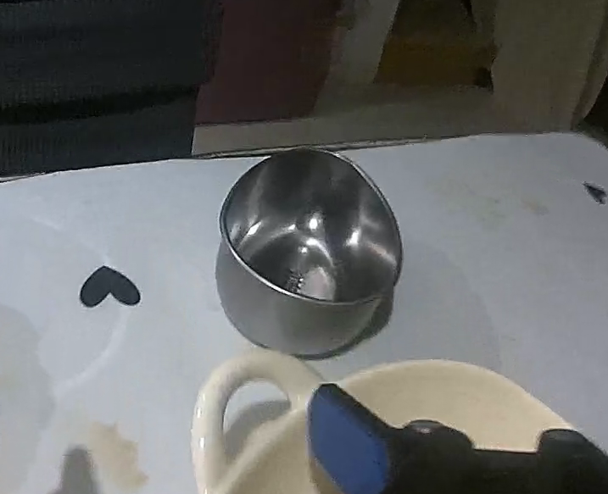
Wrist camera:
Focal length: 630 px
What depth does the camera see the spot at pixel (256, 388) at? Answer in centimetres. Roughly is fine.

Approx. 26 centimetres.

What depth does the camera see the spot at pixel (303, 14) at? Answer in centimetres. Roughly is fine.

Approx. 183 centimetres.

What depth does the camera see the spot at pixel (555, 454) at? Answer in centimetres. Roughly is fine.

Approx. 9 centimetres.

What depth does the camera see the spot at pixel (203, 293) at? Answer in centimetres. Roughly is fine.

Approx. 30 centimetres.

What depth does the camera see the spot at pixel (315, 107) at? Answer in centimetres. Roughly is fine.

Approx. 213 centimetres.

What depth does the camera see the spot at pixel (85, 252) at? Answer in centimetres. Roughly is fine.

Approx. 29 centimetres.

